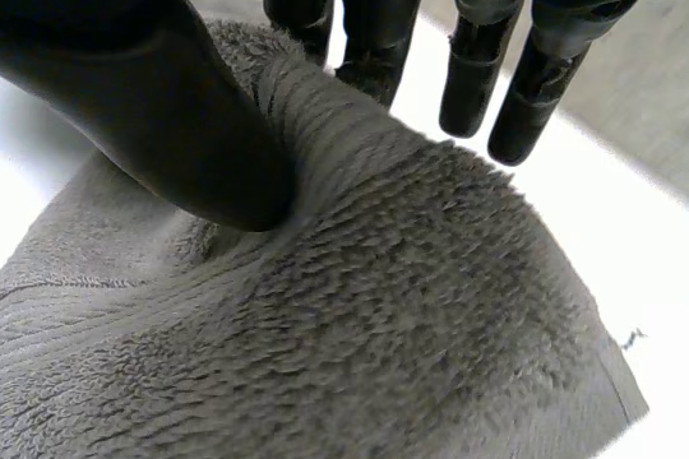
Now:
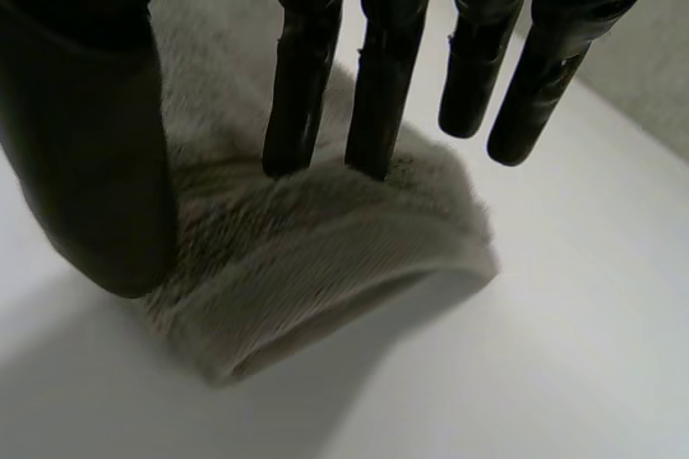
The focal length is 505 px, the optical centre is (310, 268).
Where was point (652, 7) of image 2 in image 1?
out of view
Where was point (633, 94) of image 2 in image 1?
out of view
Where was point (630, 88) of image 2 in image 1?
out of view
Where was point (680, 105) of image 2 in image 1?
out of view
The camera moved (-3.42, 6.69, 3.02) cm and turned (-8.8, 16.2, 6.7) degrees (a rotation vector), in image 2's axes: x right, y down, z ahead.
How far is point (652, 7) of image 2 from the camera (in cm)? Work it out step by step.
In image 1: out of view, so can't triangulate
Estimated depth ≈ 56.6 cm
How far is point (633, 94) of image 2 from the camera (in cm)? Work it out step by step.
In image 1: out of view, so can't triangulate
Estimated depth ≈ 61.2 cm
